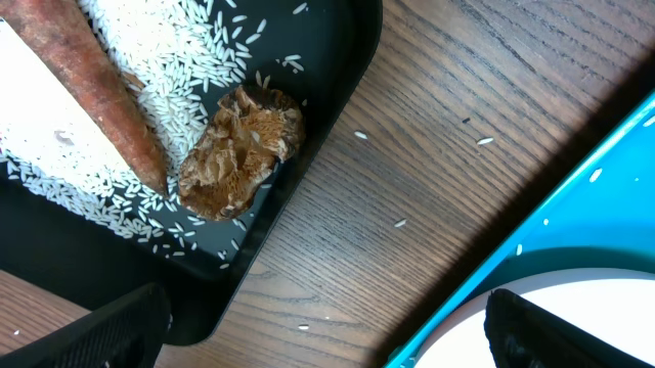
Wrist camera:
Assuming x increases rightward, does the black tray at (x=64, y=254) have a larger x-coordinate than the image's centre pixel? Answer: no
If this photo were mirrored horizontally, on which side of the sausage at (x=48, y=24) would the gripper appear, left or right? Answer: left
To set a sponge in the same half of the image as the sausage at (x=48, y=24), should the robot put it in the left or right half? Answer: left
